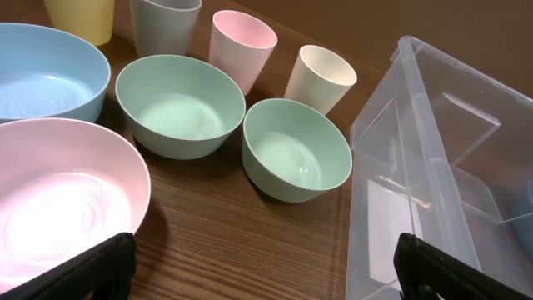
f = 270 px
From the end effector fingertips to the container near (443, 150) it is 15.1 cm.
My fingers reach the blue bowl near (54, 67) once I move 21.3 cm left, 2.9 cm up and 20.6 cm forward.
